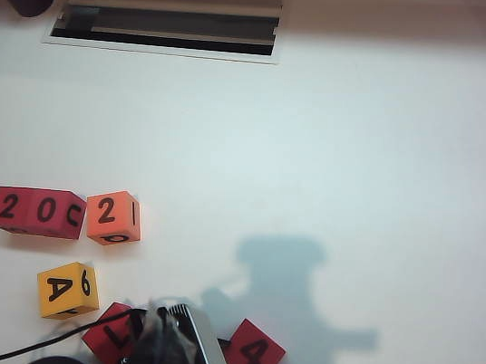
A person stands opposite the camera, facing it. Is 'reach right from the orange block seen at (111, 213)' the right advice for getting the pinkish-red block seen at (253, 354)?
no
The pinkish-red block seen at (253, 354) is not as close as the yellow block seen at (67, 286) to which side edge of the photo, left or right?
left
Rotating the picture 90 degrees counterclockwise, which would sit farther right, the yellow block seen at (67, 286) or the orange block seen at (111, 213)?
the yellow block
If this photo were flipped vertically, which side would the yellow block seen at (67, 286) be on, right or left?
left
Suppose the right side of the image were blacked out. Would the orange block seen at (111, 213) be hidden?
no
